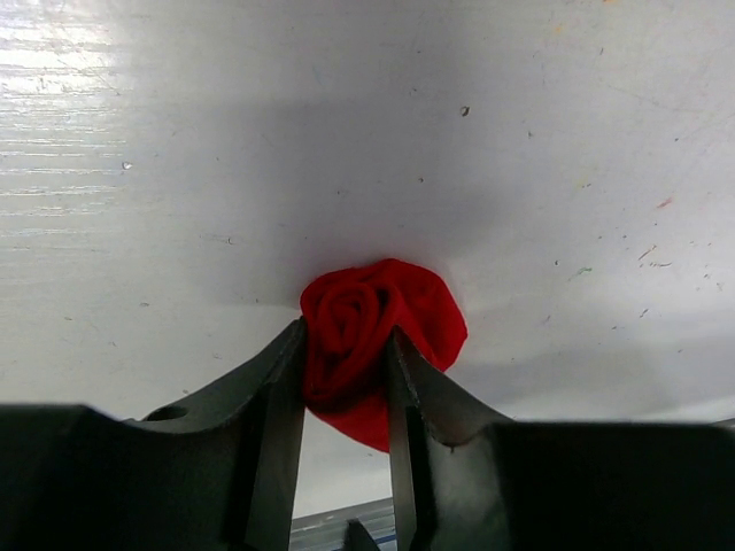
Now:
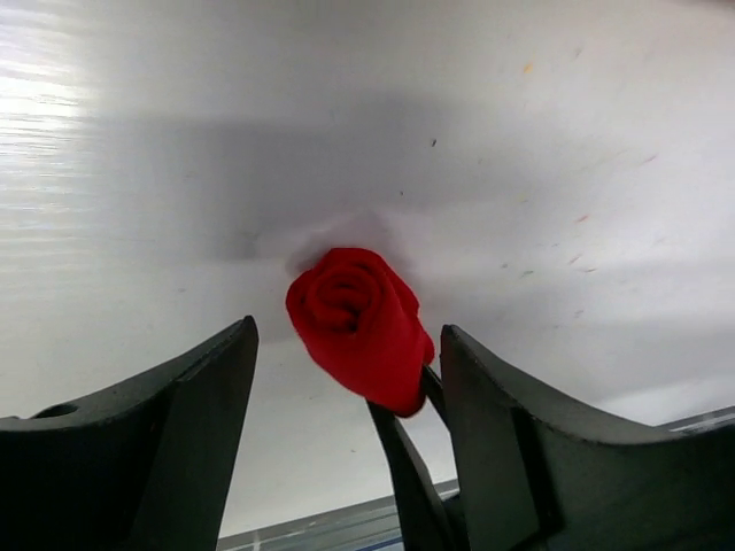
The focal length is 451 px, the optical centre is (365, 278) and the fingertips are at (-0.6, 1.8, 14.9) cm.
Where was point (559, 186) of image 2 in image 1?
[635, 164]
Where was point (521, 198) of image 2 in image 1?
[582, 181]
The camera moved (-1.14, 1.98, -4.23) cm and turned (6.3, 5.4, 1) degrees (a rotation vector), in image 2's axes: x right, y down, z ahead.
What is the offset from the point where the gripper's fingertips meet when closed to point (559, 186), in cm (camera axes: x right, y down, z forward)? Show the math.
Same point in image 1: (635, 164)
Lens distortion: small
With the camera's turn undone = (635, 164) rotated by (-6.3, -5.4, -1) degrees = (574, 216)
Shift in y = 216 - 186 = 30 px
Pixels from centre = 216 - 278 = -62 px
Depth = (focal length * move down - pixels from centre * move ahead) / shift = (451 * 1.98 - (-62) * (-4.23)) / 30 = (892.98 - 262.26) / 30 = 630.72 / 30 = 21.0 cm
Right of the camera = (x - centre x) * depth / focal length = (559 - 365) * 21.0 / 451 = 9.0 cm
Down from the camera = (y - centre y) * depth / focal length = (186 - 278) * 21.0 / 451 = -4.3 cm
From the fingertips = (right, down, depth) - fingertips = (9.0, -4.3, 21.0) - (-0.6, 1.8, 14.9) = (9.6, -6.1, 6.1) cm
Between the fingers? no
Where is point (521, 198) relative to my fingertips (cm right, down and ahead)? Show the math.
Same point in image 1: (582, 181)
Lens distortion: small
With the camera's turn undone = (582, 181) rotated by (-6.3, -5.4, -1) degrees = (527, 231)
Shift in y = 231 - 198 = 33 px
Pixels from centre = 231 - 278 = -47 px
Depth = (focal length * move down - pixels from centre * move ahead) / shift = (451 * 1.98 - (-47) * (-4.23)) / 33 = (892.98 - 198.81) / 33 = 694.17 / 33 = 21.0 cm
Right of the camera = (x - centre x) * depth / focal length = (521 - 365) * 21.0 / 451 = 7.3 cm
Down from the camera = (y - centre y) * depth / focal length = (198 - 278) * 21.0 / 451 = -3.7 cm
From the fingertips = (right, down, depth) - fingertips = (7.3, -3.7, 21.0) - (-0.6, 1.8, 14.9) = (7.9, -5.5, 6.1) cm
Between the fingers? no
